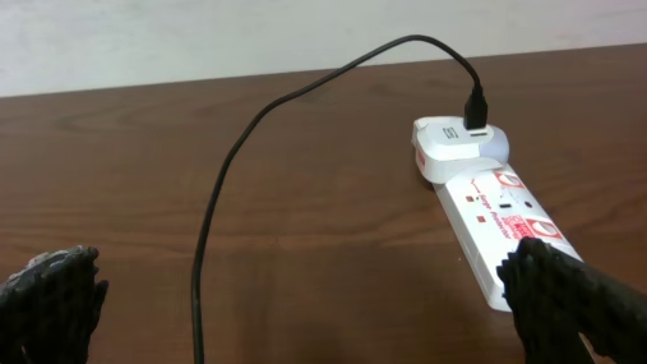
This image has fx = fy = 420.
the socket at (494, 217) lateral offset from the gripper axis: 143 millimetres to the right.
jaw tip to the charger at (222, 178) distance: 325 millimetres.
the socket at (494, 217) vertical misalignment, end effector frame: 107 millimetres down.
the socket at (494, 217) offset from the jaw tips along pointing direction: 172 millimetres.
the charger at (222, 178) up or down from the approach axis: Down.
